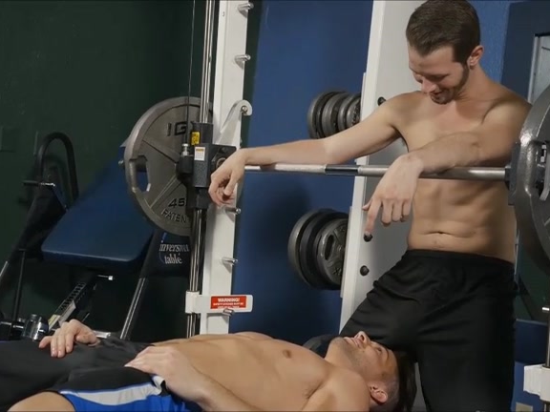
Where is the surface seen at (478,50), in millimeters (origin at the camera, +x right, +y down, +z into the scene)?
(559, -428, 2331)

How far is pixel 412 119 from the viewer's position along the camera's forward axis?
259cm

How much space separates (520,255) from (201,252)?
122 cm

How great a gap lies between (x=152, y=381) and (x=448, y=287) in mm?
975

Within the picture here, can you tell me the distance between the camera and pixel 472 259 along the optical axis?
242cm

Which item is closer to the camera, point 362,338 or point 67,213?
point 362,338

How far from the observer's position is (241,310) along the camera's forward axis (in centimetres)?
297

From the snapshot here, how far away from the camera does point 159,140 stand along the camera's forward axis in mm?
2865

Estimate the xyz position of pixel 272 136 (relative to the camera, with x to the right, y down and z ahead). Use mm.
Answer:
(-11, -298, 3618)

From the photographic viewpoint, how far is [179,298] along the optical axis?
3210mm

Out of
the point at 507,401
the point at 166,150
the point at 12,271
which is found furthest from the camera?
the point at 12,271

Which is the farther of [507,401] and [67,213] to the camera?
[67,213]

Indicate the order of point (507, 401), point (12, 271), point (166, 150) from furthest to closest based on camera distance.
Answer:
point (12, 271) > point (166, 150) > point (507, 401)

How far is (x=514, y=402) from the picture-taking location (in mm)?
3354

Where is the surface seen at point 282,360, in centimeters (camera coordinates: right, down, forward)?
(2, 39, 214)

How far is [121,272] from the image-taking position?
3.30m

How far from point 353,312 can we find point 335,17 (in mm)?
1422

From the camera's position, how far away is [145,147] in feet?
9.28

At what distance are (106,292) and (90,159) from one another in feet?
2.25

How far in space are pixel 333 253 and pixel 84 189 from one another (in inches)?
46.1

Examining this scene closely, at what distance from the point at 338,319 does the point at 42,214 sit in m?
1.33

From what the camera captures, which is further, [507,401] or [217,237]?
[217,237]

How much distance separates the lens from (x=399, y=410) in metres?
2.50
